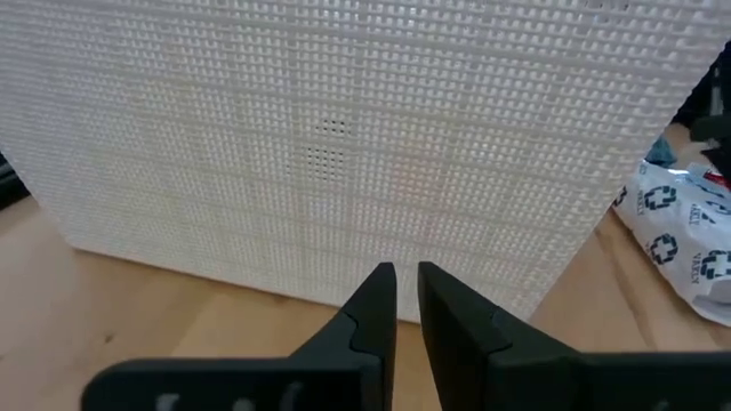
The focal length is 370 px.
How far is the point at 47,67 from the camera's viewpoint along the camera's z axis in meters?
0.163

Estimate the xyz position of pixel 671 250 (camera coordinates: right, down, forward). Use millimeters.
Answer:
(228, 31, 276)

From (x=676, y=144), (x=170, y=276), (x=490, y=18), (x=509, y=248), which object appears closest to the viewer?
(x=490, y=18)

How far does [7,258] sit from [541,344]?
340mm

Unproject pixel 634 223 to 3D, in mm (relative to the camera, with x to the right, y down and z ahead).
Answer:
(230, 12, 317)

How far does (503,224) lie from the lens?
17.1 cm

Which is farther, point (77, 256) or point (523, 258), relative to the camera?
point (77, 256)

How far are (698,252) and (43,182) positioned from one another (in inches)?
16.78

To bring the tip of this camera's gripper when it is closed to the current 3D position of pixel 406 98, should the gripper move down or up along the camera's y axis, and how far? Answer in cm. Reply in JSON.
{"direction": "up", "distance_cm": 6.1}

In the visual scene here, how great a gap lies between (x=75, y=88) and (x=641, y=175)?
0.410 metres

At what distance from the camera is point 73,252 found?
26.2 centimetres

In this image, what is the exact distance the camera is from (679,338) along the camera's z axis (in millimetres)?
245

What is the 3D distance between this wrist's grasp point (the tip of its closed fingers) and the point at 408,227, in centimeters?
7.4

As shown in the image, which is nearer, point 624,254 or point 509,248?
point 509,248

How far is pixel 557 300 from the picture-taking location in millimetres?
264

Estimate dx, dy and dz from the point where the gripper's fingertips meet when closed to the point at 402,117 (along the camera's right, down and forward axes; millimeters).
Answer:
(3, -55, 37)

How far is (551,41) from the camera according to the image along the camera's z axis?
0.120 meters

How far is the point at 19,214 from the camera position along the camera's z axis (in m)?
0.289

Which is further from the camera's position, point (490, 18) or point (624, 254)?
point (624, 254)

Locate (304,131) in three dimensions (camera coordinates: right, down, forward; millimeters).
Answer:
(-27, -33, 159)

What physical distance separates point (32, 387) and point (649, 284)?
0.403 m

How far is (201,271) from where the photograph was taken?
0.796 feet

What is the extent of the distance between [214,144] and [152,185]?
0.054 m

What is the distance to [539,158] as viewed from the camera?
0.147m

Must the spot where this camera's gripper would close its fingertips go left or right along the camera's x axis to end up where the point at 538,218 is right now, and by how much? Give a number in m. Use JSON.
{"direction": "right", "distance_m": 0.066}

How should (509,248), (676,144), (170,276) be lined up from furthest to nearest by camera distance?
(676,144) > (170,276) > (509,248)

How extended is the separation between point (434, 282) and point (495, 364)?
34 millimetres
